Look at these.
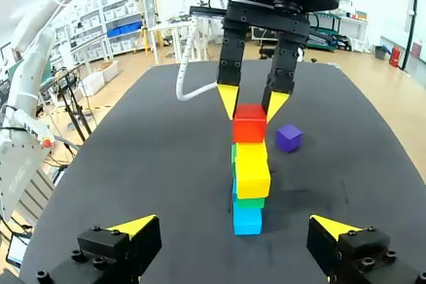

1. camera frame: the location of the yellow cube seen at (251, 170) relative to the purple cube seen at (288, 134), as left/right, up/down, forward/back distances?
left 6.5 cm, then down 4.1 cm, then back 13.4 cm
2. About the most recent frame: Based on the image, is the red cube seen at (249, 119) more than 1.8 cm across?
yes
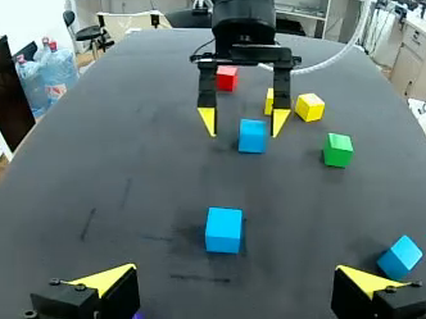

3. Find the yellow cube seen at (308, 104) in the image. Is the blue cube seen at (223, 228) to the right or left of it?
left
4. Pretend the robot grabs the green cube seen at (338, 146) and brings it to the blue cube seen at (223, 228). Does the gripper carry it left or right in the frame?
left
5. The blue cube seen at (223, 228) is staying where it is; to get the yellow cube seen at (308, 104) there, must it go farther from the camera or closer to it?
closer
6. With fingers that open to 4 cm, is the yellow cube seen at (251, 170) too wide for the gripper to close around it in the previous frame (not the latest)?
no
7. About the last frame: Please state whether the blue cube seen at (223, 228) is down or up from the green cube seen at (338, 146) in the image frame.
down
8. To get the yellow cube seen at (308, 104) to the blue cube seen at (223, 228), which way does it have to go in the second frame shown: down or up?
down
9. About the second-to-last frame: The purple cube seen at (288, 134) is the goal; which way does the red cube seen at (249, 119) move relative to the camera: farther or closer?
farther
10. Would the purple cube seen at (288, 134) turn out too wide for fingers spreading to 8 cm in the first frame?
no
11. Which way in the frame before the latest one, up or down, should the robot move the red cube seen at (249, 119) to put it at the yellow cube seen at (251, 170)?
down
